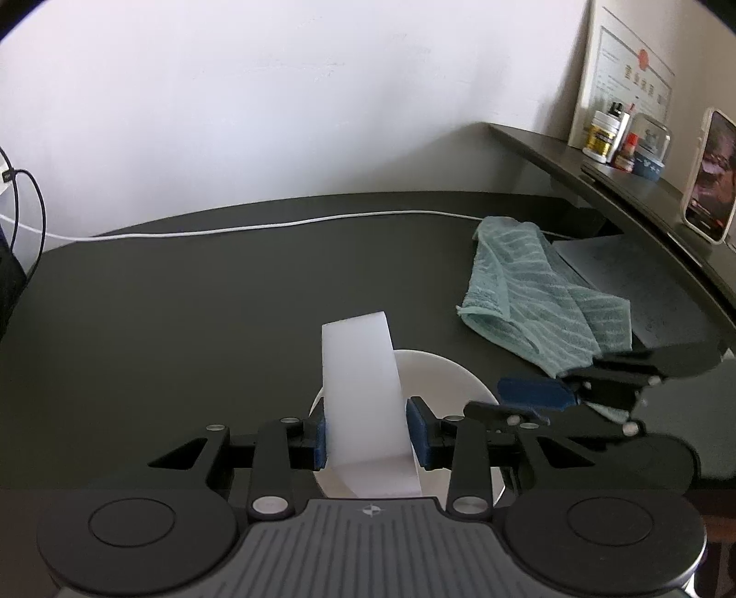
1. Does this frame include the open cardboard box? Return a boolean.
False
2. At what distance from the camera does the white sponge block appear in millimetres? Just the number.
128
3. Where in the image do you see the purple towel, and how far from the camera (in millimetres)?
Purple towel not found
4. Is the bowl or is the spot at pixel [340, 41] the farther one from the camera?
spot at pixel [340, 41]
